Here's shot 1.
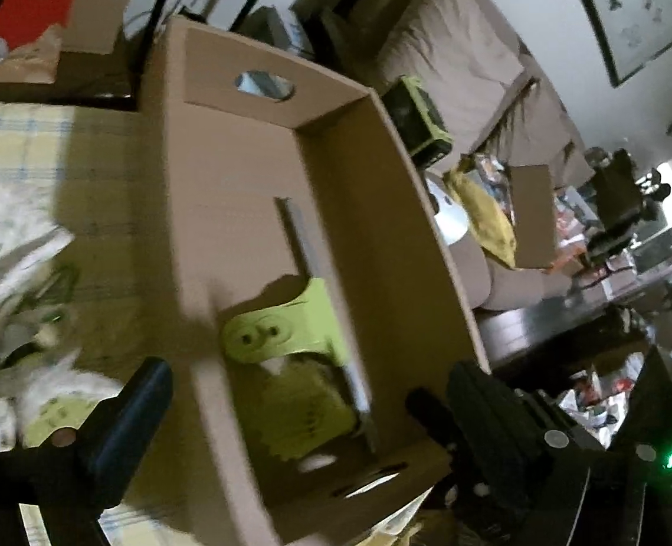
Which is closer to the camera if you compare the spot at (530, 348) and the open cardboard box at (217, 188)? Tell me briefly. Going with the open cardboard box at (217, 188).
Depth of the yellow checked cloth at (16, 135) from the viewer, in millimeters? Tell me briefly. The yellow checked cloth at (16, 135) sits about 180 millimetres away.
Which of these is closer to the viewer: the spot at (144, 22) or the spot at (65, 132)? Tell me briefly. That would be the spot at (65, 132).
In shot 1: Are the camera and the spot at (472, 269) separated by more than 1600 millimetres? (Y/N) N
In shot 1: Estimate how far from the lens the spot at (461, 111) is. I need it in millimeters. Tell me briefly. The spot at (461, 111) sits about 929 millimetres away.
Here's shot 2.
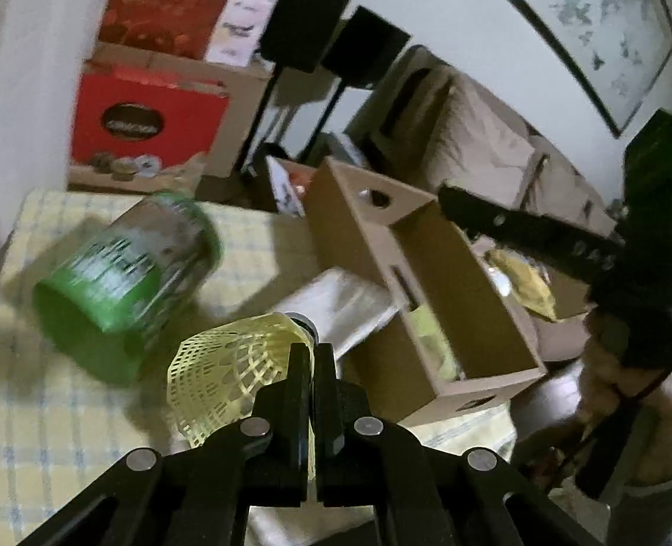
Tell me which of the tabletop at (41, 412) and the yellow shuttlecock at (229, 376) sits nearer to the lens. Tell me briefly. The yellow shuttlecock is the nearer one.
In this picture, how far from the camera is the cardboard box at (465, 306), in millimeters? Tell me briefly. Roughly 534 millimetres.
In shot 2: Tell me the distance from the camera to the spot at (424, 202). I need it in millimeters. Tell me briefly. Roughly 616 millimetres from the viewpoint.
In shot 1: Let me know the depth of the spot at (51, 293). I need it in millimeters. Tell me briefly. Around 174 millimetres.
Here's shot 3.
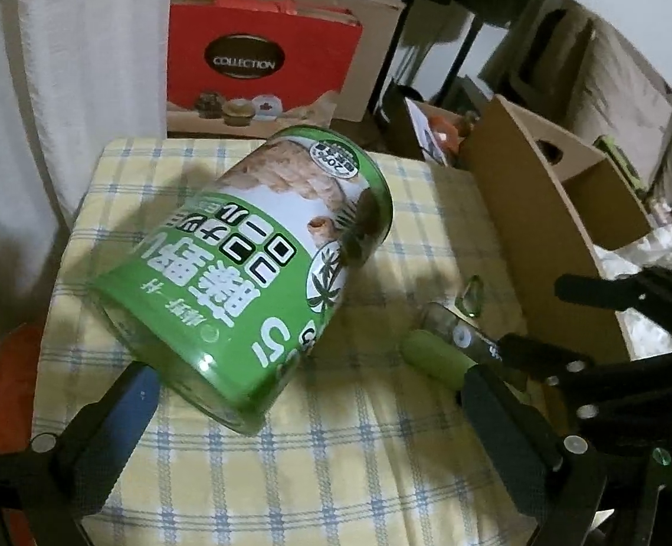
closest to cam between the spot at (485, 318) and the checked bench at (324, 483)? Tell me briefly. The checked bench at (324, 483), it seems.
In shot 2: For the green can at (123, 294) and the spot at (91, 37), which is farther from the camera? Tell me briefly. That's the spot at (91, 37).
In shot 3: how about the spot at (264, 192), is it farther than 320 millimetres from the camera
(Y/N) N
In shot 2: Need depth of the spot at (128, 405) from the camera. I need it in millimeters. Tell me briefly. Roughly 239 millimetres from the viewpoint.
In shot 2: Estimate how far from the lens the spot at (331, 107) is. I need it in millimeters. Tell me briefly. 1035 millimetres.
